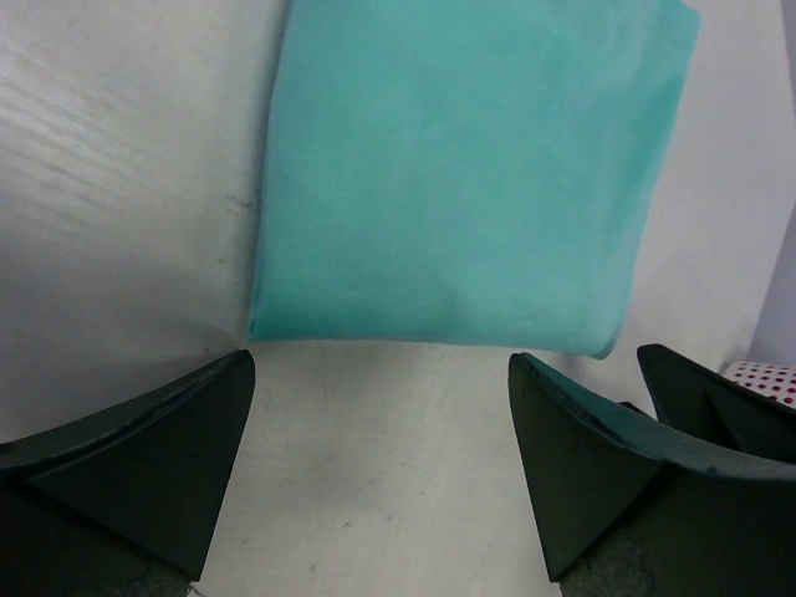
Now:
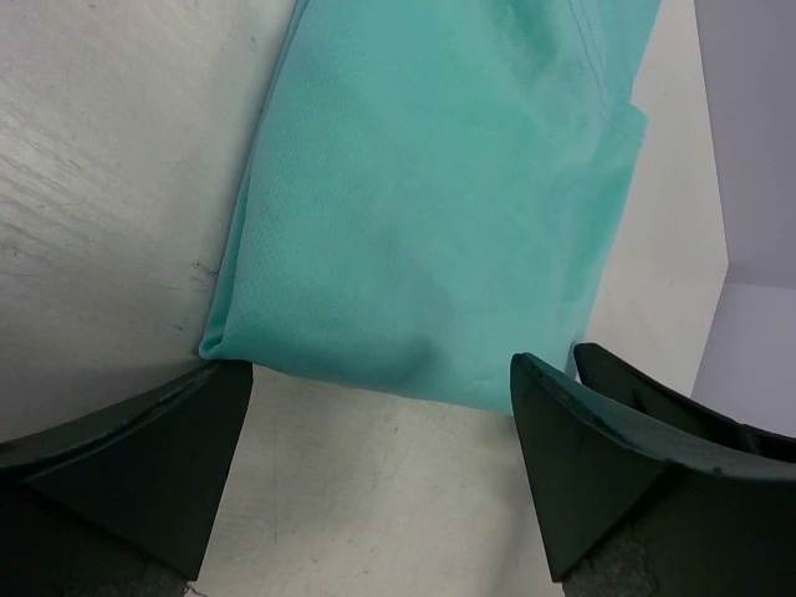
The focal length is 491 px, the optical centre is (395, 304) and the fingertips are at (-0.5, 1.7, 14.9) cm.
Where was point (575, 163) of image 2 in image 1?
[616, 80]
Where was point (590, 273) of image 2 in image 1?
[638, 198]
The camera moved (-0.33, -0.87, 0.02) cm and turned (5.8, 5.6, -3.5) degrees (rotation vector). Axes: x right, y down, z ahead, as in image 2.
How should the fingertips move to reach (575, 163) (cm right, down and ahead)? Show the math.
Same point in image 1: (616, 80)
Lens distortion: too large to triangulate
Depth ≈ 25.5 cm
Right of the camera = (x − centre x) × depth / focal length = (575 − 395) × 25.5 / 491 = 9.3 cm
Down from the camera = (y − centre y) × depth / focal length = (163 − 304) × 25.5 / 491 = -7.3 cm
From the fingertips = (right, down, depth) − fingertips = (9.3, -7.3, 25.5) − (-0.5, 1.7, 14.9) = (9.8, -9.0, 10.6) cm
If I closed now, would that point be between the fingertips? no
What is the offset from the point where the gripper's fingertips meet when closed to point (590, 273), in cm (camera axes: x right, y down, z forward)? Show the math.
Same point in image 1: (638, 198)
Lens distortion: small
With the camera's turn undone = (638, 198) rotated by (-5.8, -5.6, 3.5) degrees = (582, 265)
Parallax in x = 582 − 590 = -8 px, too small to triangulate
Depth ≈ 29.1 cm
Right of the camera = (x − centre x) × depth / focal length = (590 − 395) × 29.1 / 491 = 11.6 cm
Down from the camera = (y − centre y) × depth / focal length = (273 − 304) × 29.1 / 491 = -1.8 cm
From the fingertips = (right, down, depth) − fingertips = (11.6, -1.8, 29.1) − (-0.5, 1.7, 14.9) = (12.1, -3.5, 14.2) cm
If I closed now, would that point be between the fingertips? no
